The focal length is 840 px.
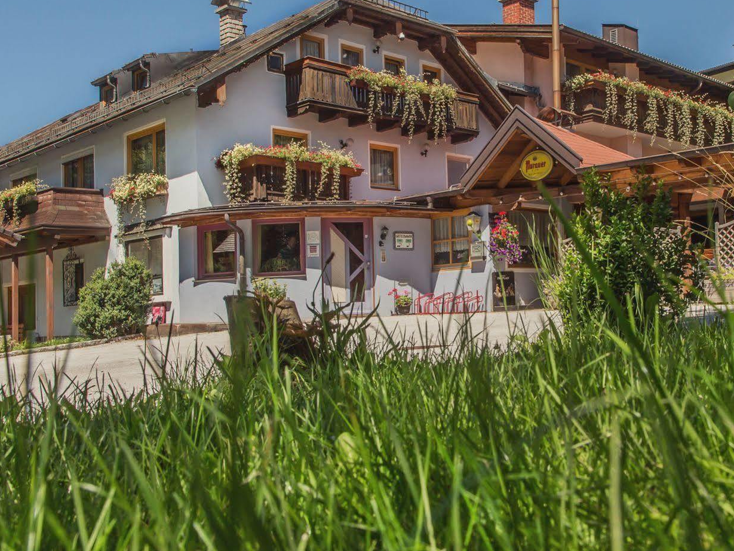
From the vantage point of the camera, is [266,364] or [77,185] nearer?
[266,364]

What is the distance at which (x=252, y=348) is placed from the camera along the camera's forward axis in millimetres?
2507

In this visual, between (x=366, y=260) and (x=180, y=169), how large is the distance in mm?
5137

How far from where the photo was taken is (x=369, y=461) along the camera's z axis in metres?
1.10

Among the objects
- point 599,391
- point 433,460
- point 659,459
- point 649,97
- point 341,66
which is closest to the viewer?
point 659,459

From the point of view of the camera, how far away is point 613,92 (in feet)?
82.9

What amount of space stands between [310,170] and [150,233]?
14.8 ft

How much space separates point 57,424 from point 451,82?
24172 millimetres

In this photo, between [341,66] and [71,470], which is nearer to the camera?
[71,470]

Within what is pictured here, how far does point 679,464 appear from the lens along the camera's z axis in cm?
74

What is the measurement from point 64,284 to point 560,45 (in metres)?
16.7

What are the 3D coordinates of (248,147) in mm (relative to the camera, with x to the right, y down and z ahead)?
(-2856, -3091, 20425)

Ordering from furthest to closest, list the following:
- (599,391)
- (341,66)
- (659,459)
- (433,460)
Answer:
(341,66), (599,391), (433,460), (659,459)

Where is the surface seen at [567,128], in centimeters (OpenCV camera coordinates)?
(617, -455, 2541)

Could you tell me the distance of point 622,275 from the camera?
23.7 feet

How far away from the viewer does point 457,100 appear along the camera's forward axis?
23.9 meters

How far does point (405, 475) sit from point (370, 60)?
898 inches

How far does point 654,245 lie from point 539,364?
18.7 ft

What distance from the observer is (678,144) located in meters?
28.9

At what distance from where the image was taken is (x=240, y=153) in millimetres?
20317

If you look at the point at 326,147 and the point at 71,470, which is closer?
the point at 71,470

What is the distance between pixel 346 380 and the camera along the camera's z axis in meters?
2.13

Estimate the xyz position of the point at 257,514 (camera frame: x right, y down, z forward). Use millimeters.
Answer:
(-115, 253, 911)
